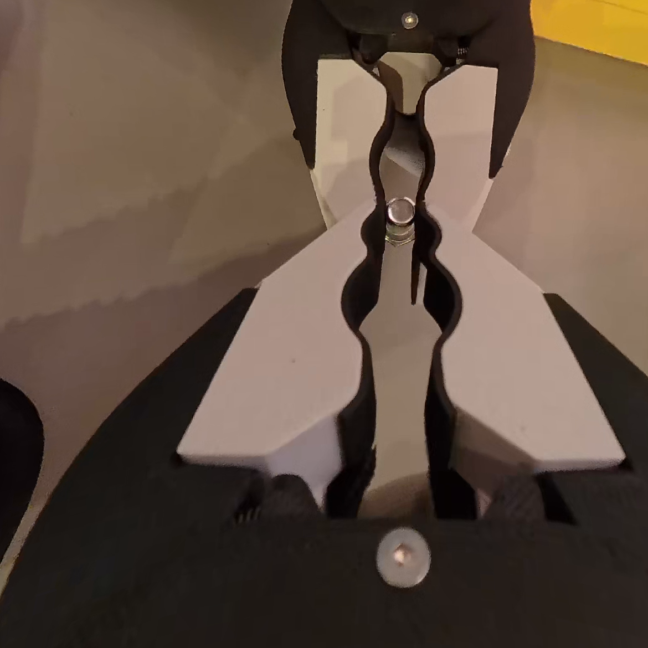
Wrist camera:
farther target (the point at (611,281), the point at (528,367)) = The point at (611,281).
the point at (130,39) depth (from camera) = 30.0 centimetres.
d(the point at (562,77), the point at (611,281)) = 15.9 centimetres.
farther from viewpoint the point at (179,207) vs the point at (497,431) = The point at (179,207).
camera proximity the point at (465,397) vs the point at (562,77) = The point at (465,397).
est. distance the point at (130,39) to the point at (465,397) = 34.2 centimetres.
